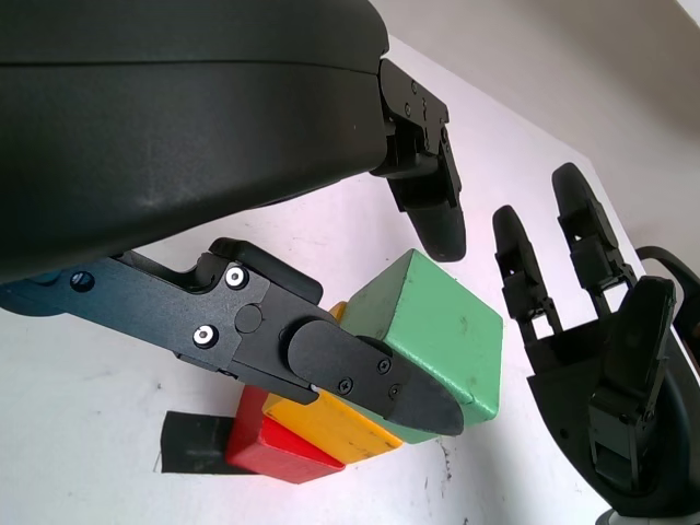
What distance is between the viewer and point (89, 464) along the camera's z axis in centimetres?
17.9

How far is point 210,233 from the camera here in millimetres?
250

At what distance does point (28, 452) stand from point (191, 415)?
0.064 meters

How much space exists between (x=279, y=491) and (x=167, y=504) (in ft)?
0.172

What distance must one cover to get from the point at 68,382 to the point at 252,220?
130mm

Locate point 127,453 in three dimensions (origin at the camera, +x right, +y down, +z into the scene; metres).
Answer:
(-0.098, 0.086, 0.188)

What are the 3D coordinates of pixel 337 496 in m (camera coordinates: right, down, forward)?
(-0.006, 0.126, 0.226)

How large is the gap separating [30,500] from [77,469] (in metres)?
0.017

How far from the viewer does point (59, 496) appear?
0.556ft

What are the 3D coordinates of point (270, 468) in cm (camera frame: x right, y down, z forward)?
(-3.7, 10.0, 20.2)

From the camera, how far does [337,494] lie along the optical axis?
8.90 inches

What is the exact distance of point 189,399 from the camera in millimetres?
211

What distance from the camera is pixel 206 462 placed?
0.665ft

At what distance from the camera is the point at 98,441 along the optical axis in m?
0.184

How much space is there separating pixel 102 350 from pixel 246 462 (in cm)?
8.5

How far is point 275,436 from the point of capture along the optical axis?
182 millimetres

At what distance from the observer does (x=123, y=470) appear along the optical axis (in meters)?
0.184
